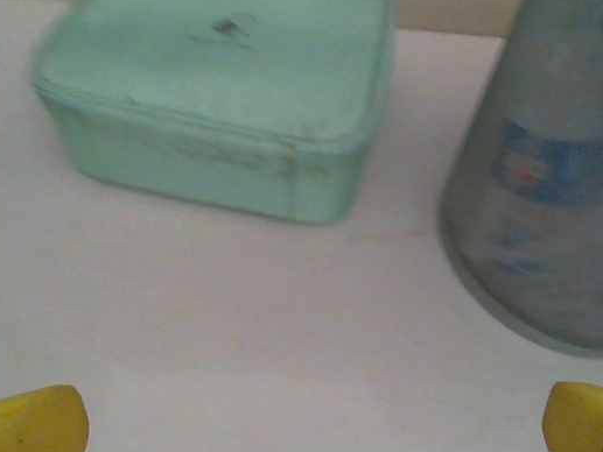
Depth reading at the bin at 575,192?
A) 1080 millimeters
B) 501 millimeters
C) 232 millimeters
C
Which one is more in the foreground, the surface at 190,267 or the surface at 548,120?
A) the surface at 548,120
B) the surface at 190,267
A
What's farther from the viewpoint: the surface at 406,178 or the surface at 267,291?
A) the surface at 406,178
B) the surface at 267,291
A
